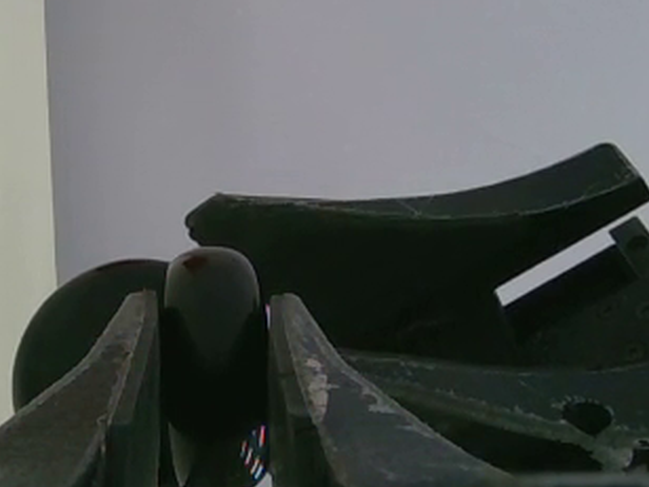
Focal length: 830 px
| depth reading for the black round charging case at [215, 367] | 13.5 centimeters |
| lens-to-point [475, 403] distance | 16.9 centimeters |
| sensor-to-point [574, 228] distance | 23.1 centimeters |
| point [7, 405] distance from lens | 53.0 centimeters |
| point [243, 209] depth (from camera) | 21.2 centimeters |
